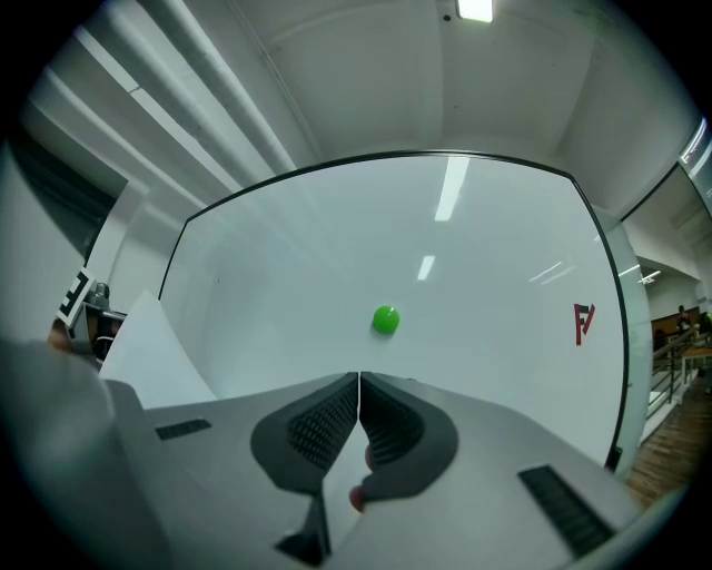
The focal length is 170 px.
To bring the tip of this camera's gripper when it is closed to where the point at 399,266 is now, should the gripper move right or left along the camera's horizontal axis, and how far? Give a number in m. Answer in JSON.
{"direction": "right", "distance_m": 0.059}

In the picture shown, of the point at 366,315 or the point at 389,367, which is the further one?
the point at 366,315

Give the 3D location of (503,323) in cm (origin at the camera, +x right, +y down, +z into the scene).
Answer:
(16.8, 4.2, 15.8)

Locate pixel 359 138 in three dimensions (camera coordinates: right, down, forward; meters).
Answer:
(0.013, -1.590, 1.457)

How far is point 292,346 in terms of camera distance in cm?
20.7

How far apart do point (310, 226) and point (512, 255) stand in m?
0.300

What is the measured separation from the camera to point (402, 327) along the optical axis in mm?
184

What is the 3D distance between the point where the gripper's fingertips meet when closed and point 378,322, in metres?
0.086

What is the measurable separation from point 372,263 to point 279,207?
231 mm

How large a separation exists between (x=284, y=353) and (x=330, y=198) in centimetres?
25.7

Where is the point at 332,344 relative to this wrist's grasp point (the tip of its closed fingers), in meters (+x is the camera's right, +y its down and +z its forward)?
(-0.025, 0.017, 0.090)

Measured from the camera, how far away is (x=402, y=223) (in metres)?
0.224

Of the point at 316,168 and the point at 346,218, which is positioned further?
the point at 316,168

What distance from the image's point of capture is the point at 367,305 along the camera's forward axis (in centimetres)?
20.0

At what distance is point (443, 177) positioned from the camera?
9.27 inches

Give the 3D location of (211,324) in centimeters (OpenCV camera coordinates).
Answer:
(-27.7, 7.1, 25.5)

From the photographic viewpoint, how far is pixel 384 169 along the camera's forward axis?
0.877 feet

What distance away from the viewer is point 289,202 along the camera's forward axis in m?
0.296

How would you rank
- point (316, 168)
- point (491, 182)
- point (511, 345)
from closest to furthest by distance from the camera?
point (511, 345), point (491, 182), point (316, 168)

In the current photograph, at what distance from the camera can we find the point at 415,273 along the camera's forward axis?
19.9cm

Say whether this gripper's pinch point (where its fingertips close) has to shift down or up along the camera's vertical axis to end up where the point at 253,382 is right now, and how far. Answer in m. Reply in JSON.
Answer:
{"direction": "down", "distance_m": 0.087}

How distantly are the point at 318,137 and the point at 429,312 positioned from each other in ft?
6.754

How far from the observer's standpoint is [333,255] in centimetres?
23.3

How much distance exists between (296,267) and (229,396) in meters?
0.241

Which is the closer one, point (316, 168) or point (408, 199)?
point (408, 199)

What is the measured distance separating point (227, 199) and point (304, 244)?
1.188 feet

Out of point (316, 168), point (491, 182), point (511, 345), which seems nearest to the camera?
point (511, 345)
